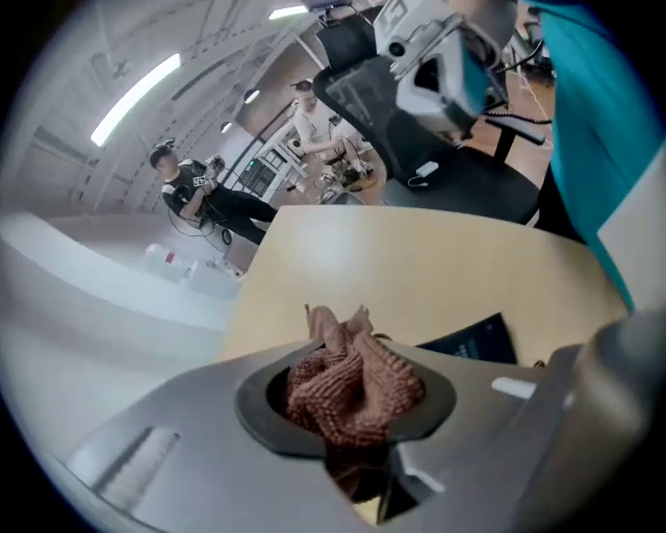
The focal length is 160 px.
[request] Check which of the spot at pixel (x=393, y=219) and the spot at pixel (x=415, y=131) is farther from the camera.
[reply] spot at pixel (x=415, y=131)
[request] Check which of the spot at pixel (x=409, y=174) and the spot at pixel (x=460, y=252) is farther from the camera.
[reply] spot at pixel (x=409, y=174)
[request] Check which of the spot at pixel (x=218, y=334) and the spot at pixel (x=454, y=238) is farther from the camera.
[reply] spot at pixel (x=218, y=334)
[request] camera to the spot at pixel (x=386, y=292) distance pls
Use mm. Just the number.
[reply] 232
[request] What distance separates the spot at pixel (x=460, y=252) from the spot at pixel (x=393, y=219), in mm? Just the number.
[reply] 126
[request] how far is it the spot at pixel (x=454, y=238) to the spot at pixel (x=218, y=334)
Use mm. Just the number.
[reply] 1125
